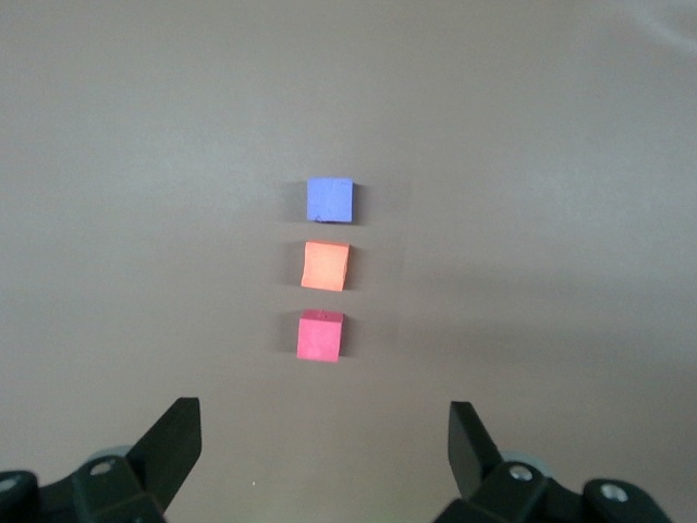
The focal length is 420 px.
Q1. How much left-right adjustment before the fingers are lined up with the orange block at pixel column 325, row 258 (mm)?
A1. 28 millimeters to the left, approximately.

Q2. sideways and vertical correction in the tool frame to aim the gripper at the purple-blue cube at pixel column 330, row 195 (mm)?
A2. The gripper should go 20 millimeters to the left and 122 millimeters up.

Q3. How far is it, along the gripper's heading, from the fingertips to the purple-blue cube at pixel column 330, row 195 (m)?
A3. I'd say 0.428 meters.

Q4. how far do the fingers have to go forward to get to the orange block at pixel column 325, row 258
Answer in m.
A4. 0.430 meters along the approach axis.

